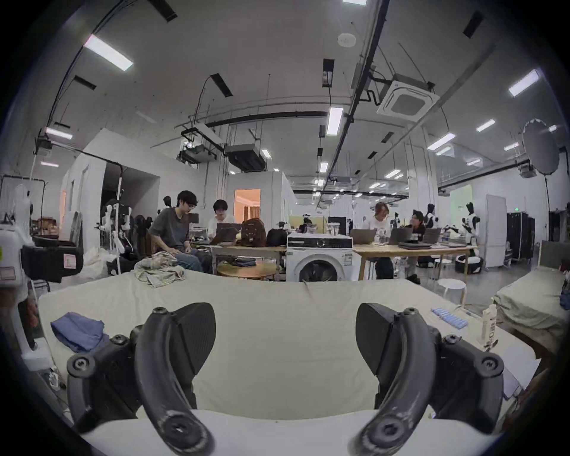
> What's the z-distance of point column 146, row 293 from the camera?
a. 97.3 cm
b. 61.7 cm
b. 61.7 cm
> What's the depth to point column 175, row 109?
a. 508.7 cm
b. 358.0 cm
b. 358.0 cm
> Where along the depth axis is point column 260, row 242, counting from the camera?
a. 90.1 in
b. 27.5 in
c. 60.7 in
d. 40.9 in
c. 60.7 in
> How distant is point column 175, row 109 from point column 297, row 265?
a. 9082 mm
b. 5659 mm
b. 5659 mm
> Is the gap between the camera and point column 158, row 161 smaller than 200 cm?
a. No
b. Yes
a. No
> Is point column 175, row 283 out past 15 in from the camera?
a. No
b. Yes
b. Yes
